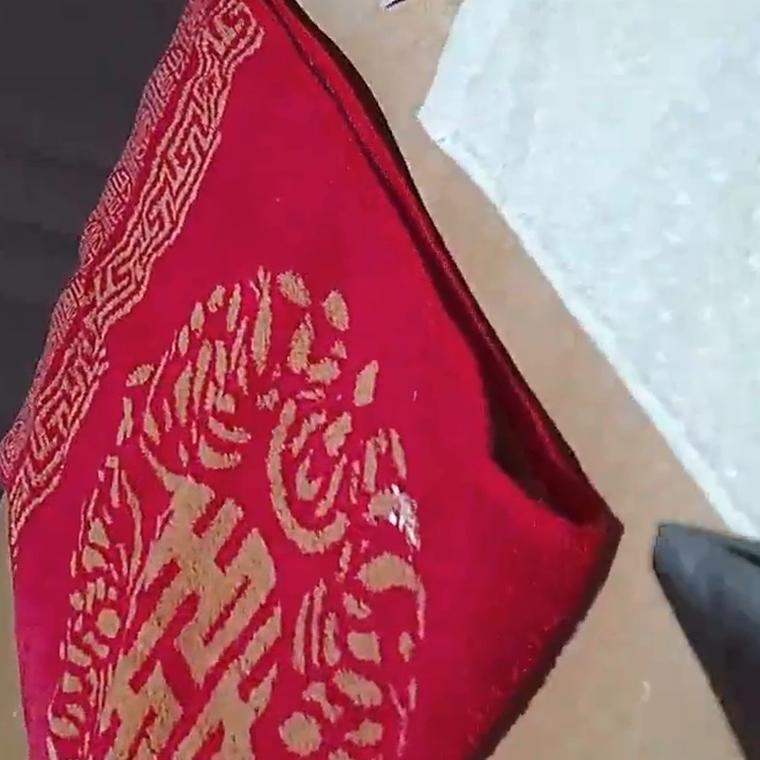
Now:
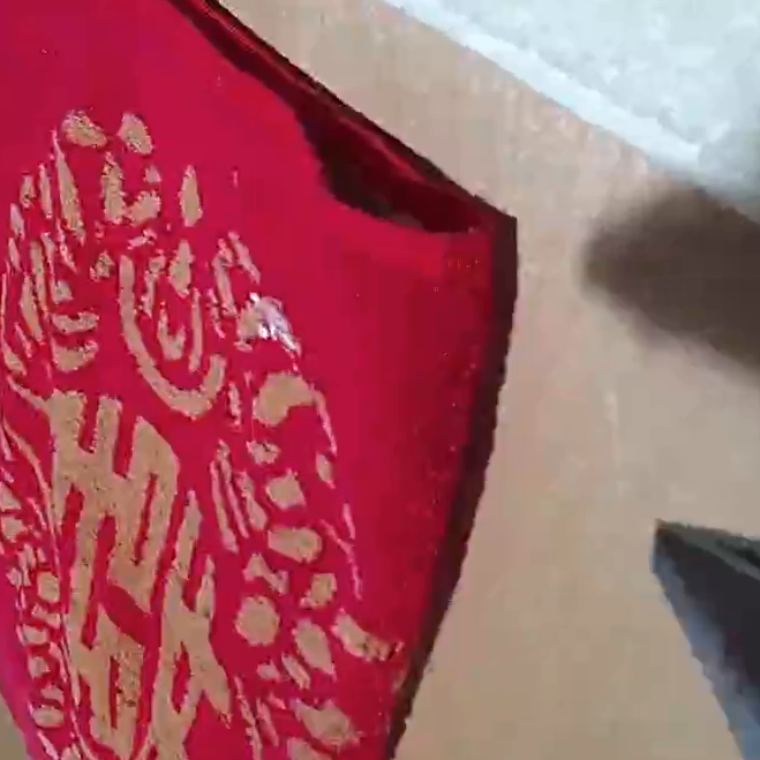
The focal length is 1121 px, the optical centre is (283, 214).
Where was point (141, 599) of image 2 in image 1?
[198, 671]
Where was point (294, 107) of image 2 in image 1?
[479, 362]
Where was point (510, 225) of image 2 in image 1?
[617, 529]
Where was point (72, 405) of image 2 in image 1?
[198, 494]
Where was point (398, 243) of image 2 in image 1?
[527, 510]
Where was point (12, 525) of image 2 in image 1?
[93, 557]
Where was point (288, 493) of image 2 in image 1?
[367, 648]
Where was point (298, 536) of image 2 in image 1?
[362, 685]
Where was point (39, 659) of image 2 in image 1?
[75, 678]
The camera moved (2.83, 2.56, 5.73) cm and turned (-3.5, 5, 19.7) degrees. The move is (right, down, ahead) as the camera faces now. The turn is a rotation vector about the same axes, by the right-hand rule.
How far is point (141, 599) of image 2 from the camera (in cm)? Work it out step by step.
Same point in image 1: (198, 671)
Lens distortion: small
Corrected for the turn = (198, 671) rotated by (3.5, -5, -19.7) degrees = (249, 614)
Disparity in x = 249 - 141 = 108 px
Pixels from centre = 249 - 283 = -34 px
Depth = (focal length · move right - pixels from centre · move ahead) / disparity = (1121 · 2.83 - (-34) · 5.73) / 108 = (3172.43 - (-194.82)) / 108 = 3367.25 / 108 = 31.2 cm
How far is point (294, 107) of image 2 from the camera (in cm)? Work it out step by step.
Same point in image 1: (479, 362)
Lens distortion: small
Corrected for the turn = (479, 362) rotated by (3.5, -5, -19.7) degrees = (407, 236)
Disparity in y = 236 - 107 = 129 px
Pixels from centre = 236 - 214 = 22 px
Depth = (focal length · move down - pixels from centre · move ahead) / disparity = (1121 · 2.56 - 22 · 5.73) / 129 = (2869.76 - 126.06) / 129 = 2743.7 / 129 = 21.3 cm
